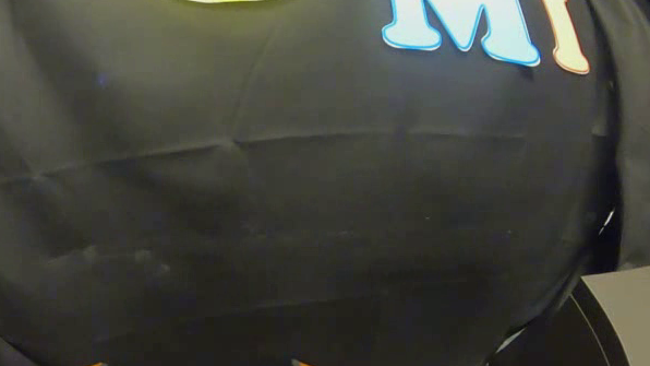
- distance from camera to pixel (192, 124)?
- ~49.0cm.
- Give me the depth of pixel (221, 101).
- ~49.8cm.
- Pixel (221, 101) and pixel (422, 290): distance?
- ~56.9cm.
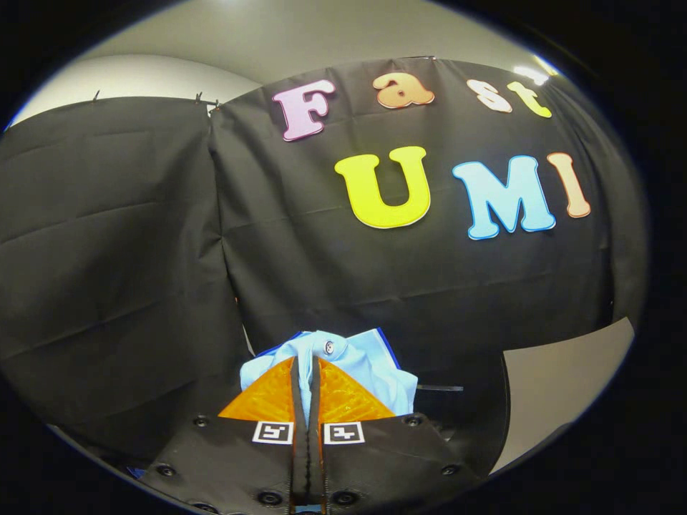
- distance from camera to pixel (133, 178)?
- ~47.7cm.
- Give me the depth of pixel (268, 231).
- ~78.3cm.
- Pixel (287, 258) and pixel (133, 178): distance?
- ~66.6cm.
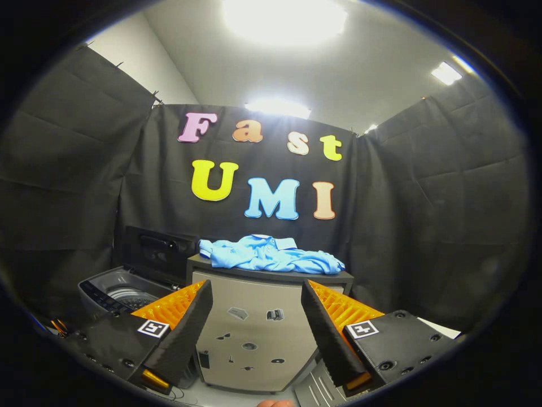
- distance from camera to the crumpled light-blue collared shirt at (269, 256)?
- ~45.3cm.
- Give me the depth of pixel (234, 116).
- ~127.6cm.
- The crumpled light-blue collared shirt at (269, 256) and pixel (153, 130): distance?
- ~133.5cm.
